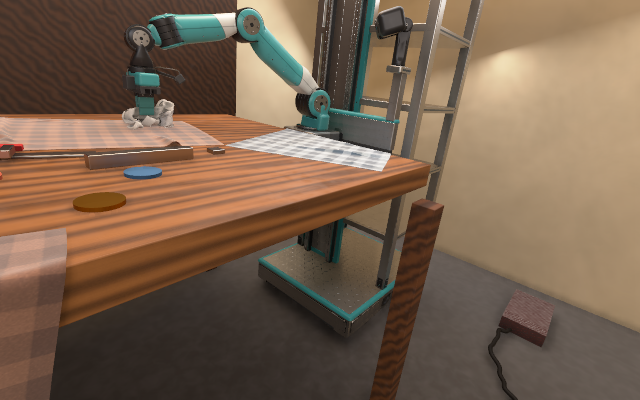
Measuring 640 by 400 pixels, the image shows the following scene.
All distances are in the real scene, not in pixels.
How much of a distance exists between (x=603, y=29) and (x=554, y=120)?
40.5cm

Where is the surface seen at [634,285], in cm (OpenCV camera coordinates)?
(147.5, 40.1, 149.3)

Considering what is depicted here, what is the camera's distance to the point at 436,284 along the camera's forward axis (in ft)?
5.645

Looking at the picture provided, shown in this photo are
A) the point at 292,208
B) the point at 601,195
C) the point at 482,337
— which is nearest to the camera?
the point at 292,208

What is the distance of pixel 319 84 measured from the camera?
4.407ft

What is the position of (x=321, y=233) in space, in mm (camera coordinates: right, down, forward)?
(7, 164, 1556)

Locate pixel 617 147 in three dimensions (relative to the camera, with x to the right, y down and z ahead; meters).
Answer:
(1.345, -0.237, 1.440)

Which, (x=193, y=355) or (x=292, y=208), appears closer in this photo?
(x=292, y=208)

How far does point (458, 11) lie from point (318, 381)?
6.385ft

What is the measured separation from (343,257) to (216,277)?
63.9cm

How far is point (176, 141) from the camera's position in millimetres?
737

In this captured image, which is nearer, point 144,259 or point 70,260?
point 70,260

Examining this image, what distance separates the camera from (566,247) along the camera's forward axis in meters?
1.639

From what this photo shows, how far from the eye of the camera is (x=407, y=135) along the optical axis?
1.167 m

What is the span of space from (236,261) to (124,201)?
137.7 centimetres

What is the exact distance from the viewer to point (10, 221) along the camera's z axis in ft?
1.119

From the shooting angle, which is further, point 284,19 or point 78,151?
point 284,19

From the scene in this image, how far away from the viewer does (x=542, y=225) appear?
5.543 ft

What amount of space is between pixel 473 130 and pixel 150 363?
1.891 metres

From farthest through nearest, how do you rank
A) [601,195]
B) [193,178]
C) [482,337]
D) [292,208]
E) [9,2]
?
[601,195]
[482,337]
[9,2]
[193,178]
[292,208]

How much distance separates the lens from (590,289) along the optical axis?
160.7 centimetres

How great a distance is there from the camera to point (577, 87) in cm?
149.0

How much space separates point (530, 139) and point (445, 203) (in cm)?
57.6
